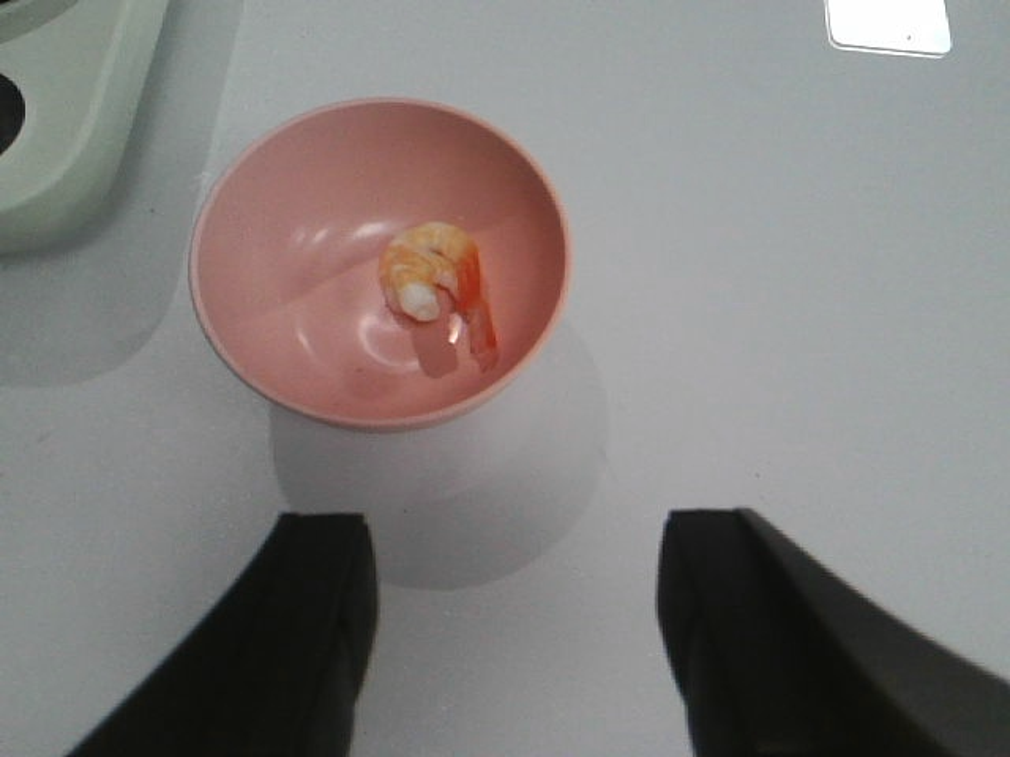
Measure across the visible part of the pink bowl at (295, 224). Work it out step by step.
True size: about 13.3 cm
Edge pixels: (190, 264), (568, 264)
Size in pixels = 568 - 190 = 378 px
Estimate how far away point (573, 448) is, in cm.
31.6
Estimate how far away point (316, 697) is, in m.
0.083
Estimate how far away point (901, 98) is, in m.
0.392
